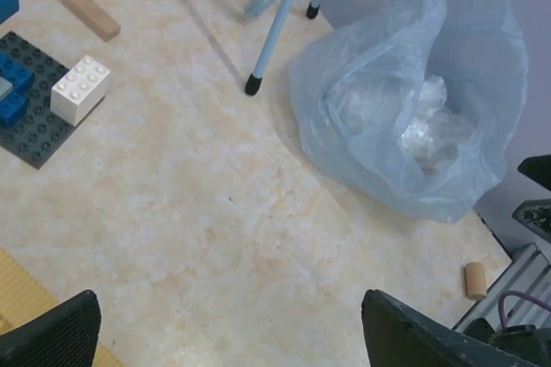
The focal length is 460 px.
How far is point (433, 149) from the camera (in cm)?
59.6
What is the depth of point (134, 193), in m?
0.512
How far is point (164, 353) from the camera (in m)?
0.457
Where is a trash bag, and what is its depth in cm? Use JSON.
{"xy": [407, 83], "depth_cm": 55.5}
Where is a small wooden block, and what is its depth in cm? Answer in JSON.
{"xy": [91, 15], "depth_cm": 56.9}
